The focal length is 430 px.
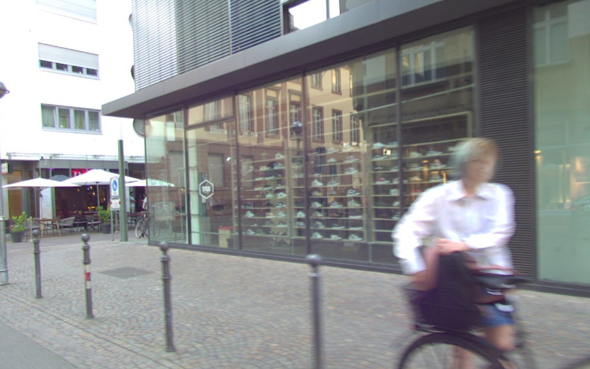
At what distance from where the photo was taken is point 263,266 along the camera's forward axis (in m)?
8.39

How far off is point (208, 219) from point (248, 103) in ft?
11.6

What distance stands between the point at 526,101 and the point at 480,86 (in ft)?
2.12

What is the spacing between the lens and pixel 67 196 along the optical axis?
25.0 m

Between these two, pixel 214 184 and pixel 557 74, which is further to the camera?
pixel 214 184

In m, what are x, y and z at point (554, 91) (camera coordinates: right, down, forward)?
(3.50, -1.21, 5.99)

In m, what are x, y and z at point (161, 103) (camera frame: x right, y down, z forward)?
(-3.56, -2.08, 11.51)

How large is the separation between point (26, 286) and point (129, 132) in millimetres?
17572

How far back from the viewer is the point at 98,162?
2277 centimetres

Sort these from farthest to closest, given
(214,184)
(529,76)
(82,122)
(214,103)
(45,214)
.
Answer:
1. (82,122)
2. (45,214)
3. (214,184)
4. (214,103)
5. (529,76)

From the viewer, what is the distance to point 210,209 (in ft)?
36.6

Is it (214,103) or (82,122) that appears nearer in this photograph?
(214,103)

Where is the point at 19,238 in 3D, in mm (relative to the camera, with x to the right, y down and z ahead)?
(-10527, 1982, 16267)

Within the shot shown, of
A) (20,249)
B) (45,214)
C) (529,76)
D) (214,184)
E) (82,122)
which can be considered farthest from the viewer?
(82,122)

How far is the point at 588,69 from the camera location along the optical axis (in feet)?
18.7

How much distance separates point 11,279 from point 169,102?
5430 mm

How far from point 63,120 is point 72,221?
6.09 m

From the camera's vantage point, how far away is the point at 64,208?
81.6 ft

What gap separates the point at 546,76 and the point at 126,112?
10573mm

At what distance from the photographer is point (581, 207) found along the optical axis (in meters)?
5.69

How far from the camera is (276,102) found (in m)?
9.79

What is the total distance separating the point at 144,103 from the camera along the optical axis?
37.5ft
